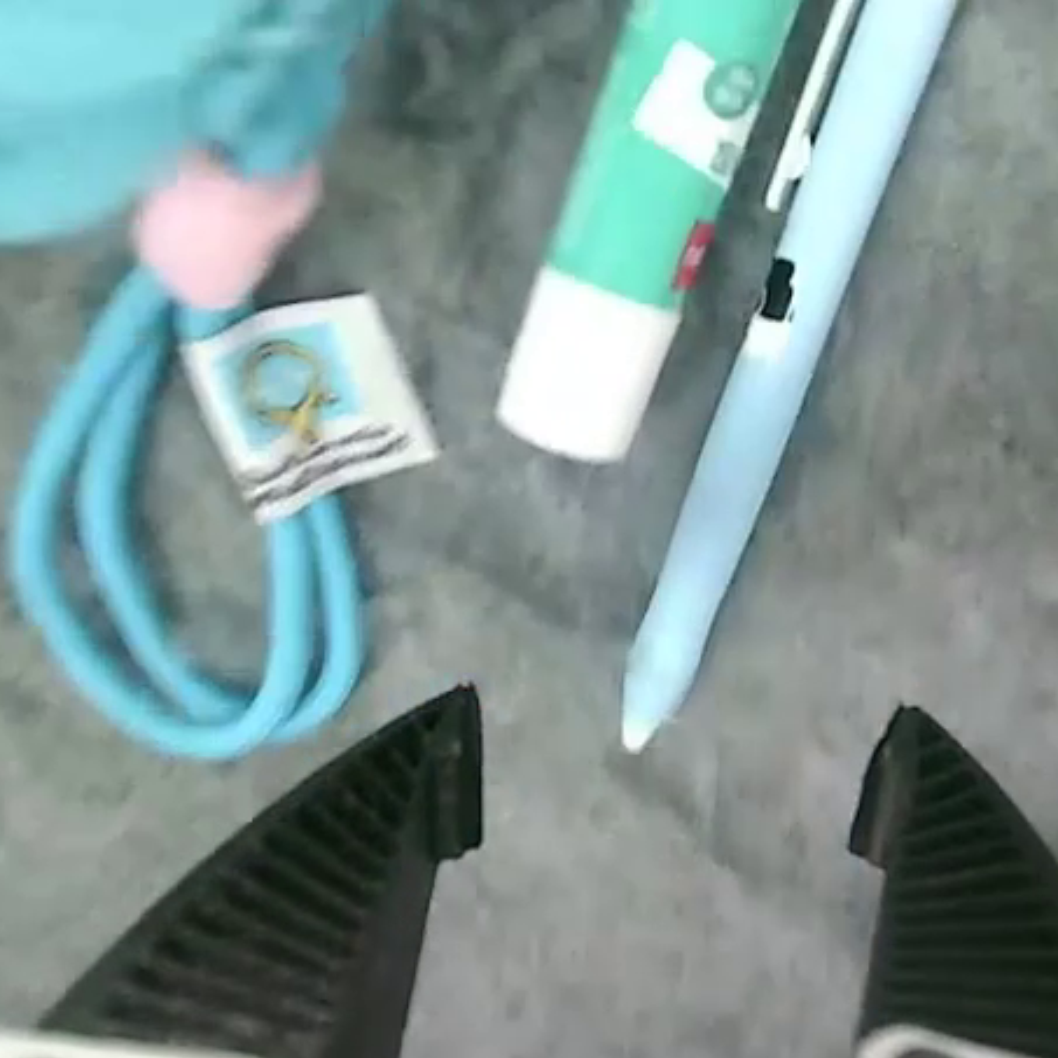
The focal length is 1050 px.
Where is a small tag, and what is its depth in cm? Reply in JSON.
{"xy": [304, 391], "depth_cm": 15.9}
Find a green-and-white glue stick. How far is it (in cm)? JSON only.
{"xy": [694, 59], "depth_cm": 12.7}
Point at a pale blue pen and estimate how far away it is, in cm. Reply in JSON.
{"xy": [891, 57], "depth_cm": 13.1}
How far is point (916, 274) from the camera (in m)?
0.154
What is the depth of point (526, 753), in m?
0.185
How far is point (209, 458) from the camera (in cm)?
16.4
